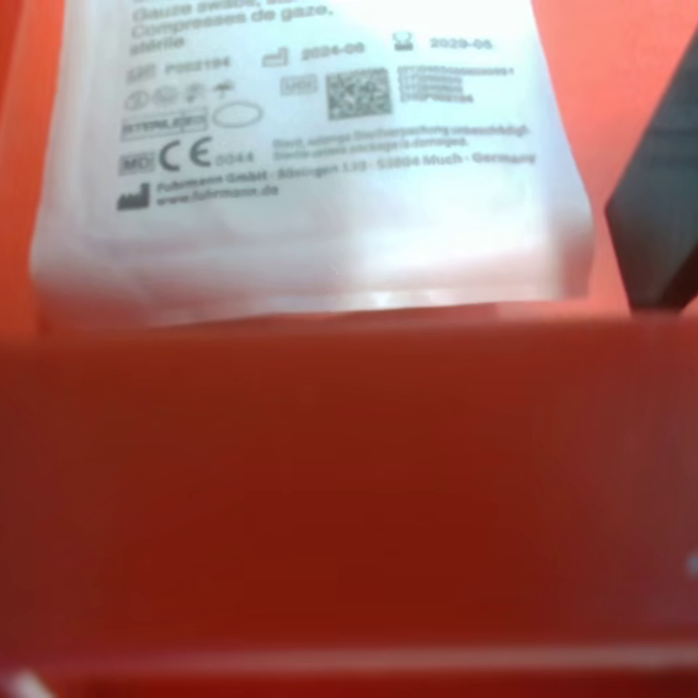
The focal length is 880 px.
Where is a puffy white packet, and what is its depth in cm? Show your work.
Location: (259, 156)
Endpoints: (47, 164), (573, 164)
Apparent span = 573 - 47 = 526 px
Actual span ~ 6.9 cm
Distance from the camera = focal length * actual span / apparent span = 880 * 6.9 / 526 = 11.5 cm
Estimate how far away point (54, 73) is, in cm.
16.9
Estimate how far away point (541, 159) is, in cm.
11.2
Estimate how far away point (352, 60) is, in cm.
12.3
